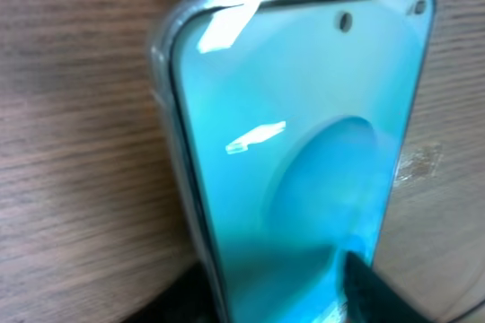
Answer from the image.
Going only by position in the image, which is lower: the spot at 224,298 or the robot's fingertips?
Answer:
the spot at 224,298
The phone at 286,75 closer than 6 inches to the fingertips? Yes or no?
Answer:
yes
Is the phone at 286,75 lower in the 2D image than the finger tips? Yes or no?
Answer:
no
